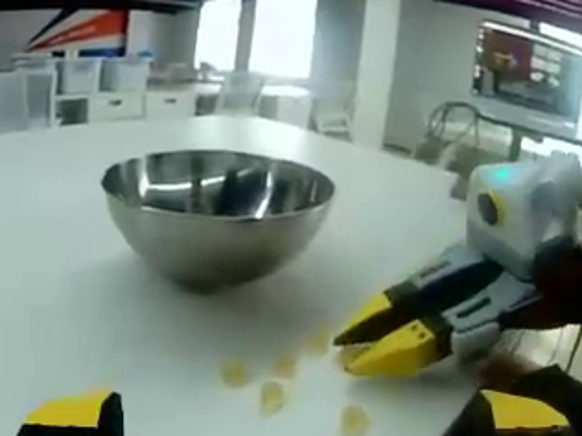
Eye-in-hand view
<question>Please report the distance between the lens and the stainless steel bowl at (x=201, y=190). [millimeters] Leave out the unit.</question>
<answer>366</answer>
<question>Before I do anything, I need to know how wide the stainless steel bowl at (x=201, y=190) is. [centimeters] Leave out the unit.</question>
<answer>15.2</answer>
